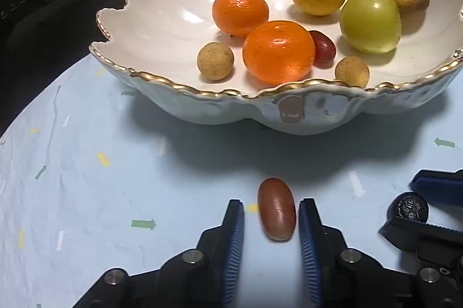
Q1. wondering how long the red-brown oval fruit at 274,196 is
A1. That's around 3.1 cm.

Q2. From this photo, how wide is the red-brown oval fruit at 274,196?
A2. I'd say 1.6 cm.

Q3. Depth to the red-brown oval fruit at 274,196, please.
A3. The camera is 12.0 cm from the red-brown oval fruit at 274,196.

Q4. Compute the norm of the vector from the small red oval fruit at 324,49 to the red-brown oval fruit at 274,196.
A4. It's about 10.9 cm.

